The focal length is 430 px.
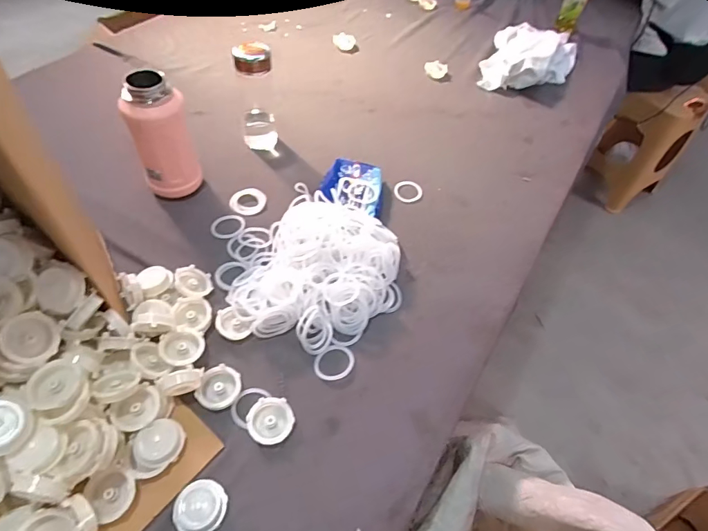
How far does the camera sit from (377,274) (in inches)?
27.56

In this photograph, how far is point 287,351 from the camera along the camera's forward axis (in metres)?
0.645

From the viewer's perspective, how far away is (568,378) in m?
1.554

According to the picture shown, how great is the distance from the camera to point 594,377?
146.6cm

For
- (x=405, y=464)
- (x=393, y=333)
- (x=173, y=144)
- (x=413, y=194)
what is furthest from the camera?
(x=413, y=194)

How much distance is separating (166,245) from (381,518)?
54.8cm

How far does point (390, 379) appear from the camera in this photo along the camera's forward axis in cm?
62.9

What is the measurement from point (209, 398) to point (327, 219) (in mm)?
331

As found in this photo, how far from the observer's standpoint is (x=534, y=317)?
5.469 ft

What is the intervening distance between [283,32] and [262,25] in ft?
0.228

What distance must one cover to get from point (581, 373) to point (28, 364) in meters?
1.580

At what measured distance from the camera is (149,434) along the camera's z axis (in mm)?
528

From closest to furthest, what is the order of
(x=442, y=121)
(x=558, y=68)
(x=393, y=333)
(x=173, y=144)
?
(x=393, y=333), (x=173, y=144), (x=442, y=121), (x=558, y=68)

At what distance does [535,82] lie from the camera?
1174 millimetres

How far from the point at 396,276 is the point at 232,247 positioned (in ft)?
0.954

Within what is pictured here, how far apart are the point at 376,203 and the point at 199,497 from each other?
55.8 centimetres

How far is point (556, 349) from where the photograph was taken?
159.5 cm

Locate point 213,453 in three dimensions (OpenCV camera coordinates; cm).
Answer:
(-17.9, 24.0, 55.3)

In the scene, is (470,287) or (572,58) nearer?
(470,287)

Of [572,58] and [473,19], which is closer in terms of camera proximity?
[572,58]

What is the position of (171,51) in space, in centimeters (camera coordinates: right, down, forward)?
(-49.0, -57.5, 116.9)

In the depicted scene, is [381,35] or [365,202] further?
[381,35]

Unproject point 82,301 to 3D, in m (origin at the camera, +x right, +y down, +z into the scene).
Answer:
(-0.332, 0.044, 0.532)
